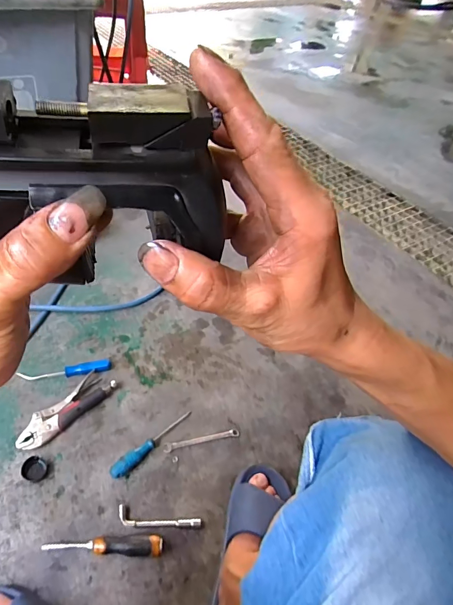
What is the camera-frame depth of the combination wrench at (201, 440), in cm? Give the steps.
Opposite edges: (164, 448), (239, 431)
Actual size across the line of sight ≈ 15.5 cm
Size in pixels = √((239 - 164)² + (448 - 431)²) = 77 px
Focal length ≈ 380 px
Depth = focal length × actual size / size in pixels = 380 × 15.5 / 77 = 76.5 cm
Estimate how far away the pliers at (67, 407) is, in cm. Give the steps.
Opposite edges: (19, 450), (112, 379)
Actual size across the line of sight ≈ 24.1 cm
Size in pixels = √((112 - 19)² + (450 - 379)²) = 117 px
Depth = focal length × actual size / size in pixels = 380 × 24.1 / 117 = 78.3 cm
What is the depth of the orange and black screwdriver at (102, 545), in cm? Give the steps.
Opposite edges: (42, 545), (164, 545)
Actual size across the line of sight ≈ 20.2 cm
Size in pixels = 164 - 42 = 122 px
Depth = focal length × actual size / size in pixels = 380 × 20.2 / 122 = 62.9 cm
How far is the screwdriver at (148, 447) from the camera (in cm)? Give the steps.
Opposite edges: (117, 478), (187, 411)
Actual size across the line of sight ≈ 19.2 cm
Size in pixels = √((187 - 117)² + (478 - 411)²) = 97 px
Depth = focal length × actual size / size in pixels = 380 × 19.2 / 97 = 75.2 cm
